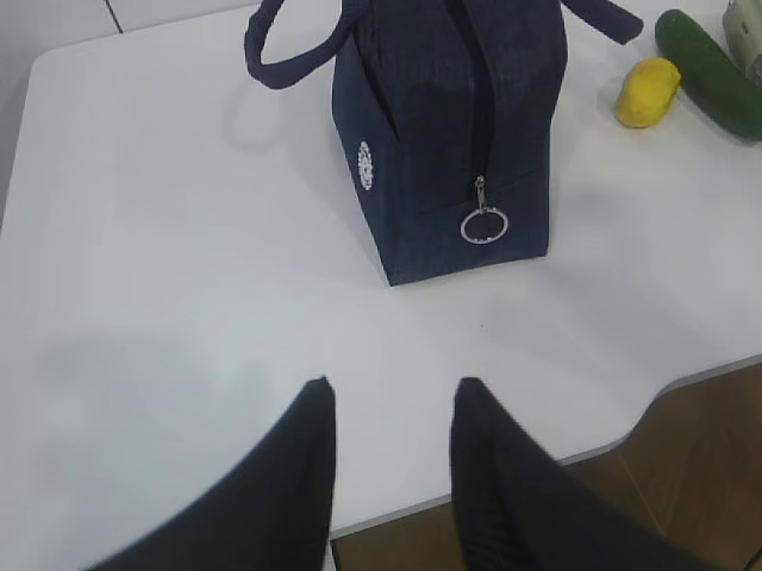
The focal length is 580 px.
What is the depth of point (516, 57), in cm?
30.9
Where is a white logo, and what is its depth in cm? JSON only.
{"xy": [363, 157], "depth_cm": 40.5}
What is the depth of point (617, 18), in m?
0.361
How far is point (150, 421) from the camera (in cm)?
37.6
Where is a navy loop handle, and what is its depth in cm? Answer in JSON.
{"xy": [279, 76], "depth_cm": 36.9}
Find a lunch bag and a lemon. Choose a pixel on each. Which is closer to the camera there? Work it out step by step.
Lunch bag: at (448, 83), depth ≈ 30.1 cm
Lemon: at (649, 88), depth ≈ 46.7 cm
Compare the depths: 30.1 < 46.7
Closer to the camera: lunch bag
